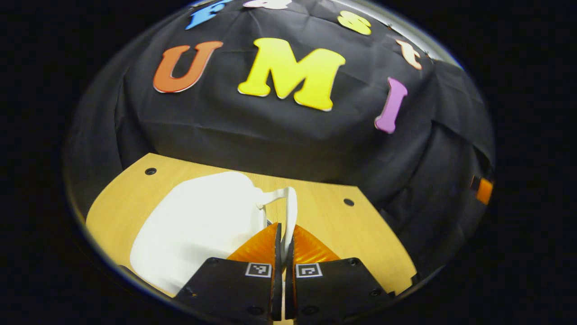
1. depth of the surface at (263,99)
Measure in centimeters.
~42.9 centimeters
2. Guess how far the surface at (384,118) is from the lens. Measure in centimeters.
~47.8 centimeters
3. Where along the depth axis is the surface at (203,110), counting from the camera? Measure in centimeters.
~41.4 centimeters
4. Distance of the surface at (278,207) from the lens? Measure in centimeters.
~43.9 centimeters
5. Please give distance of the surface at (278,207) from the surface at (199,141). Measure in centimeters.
~40.2 centimeters
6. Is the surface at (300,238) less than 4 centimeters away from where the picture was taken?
no
